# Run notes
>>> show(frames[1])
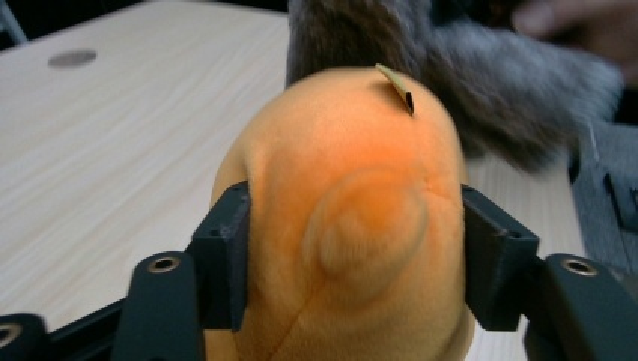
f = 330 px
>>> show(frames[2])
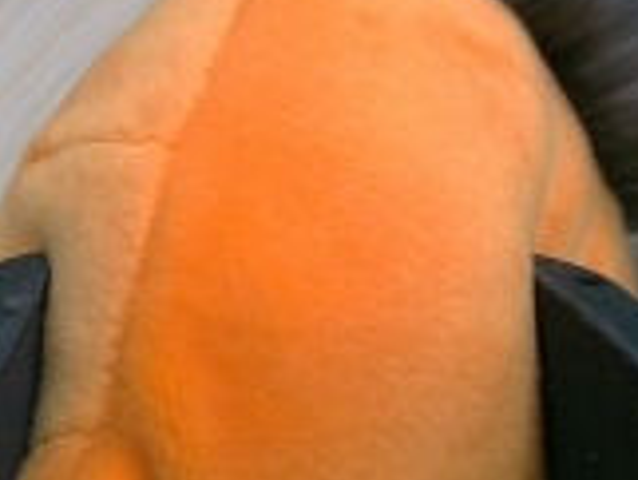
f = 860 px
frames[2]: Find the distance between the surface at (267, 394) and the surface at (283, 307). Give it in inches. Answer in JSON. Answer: {"answer_in": 0.3}
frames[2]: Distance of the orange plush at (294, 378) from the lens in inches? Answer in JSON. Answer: {"answer_in": 3.1}
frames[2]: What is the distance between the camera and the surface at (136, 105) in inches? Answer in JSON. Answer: {"answer_in": 3.5}
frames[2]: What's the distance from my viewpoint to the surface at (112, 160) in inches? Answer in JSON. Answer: {"answer_in": 3.5}
